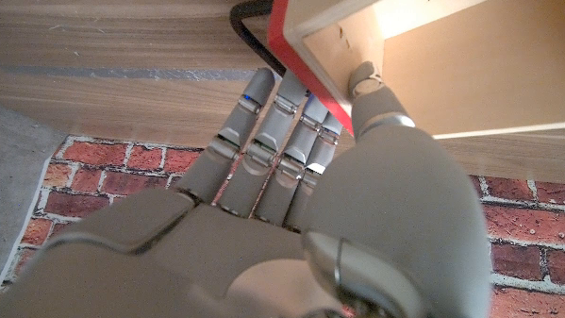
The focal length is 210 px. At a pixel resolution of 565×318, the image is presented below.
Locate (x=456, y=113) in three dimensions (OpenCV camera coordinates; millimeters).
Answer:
(117, -28, 137)

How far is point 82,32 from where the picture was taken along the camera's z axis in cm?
25.2

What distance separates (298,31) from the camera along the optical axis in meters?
0.082

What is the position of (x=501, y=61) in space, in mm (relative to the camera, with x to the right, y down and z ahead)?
(137, -56, 127)

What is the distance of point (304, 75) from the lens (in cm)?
10.2

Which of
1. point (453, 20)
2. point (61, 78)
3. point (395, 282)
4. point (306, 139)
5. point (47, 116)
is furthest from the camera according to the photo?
point (47, 116)

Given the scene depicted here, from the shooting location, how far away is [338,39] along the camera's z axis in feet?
0.344

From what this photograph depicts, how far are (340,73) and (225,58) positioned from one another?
0.609 feet

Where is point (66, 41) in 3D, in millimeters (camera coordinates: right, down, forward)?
(-259, -131, 270)

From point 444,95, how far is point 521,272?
0.456 metres

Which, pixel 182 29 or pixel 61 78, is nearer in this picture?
pixel 182 29

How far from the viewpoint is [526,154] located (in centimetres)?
31.8

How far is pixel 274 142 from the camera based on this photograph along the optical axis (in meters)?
0.107

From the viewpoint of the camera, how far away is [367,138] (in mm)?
64

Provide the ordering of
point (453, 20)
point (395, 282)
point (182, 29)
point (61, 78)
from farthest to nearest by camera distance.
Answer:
point (61, 78) → point (182, 29) → point (453, 20) → point (395, 282)

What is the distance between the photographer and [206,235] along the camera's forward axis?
0.209 ft

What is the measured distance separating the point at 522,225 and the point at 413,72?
46.5 centimetres

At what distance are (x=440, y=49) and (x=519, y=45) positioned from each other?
0.134ft

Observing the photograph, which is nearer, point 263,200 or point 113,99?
point 263,200

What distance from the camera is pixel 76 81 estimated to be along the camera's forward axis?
35.1cm

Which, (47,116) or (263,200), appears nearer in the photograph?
(263,200)

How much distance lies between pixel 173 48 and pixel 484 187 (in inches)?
23.21

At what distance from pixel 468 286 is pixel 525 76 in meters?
0.154
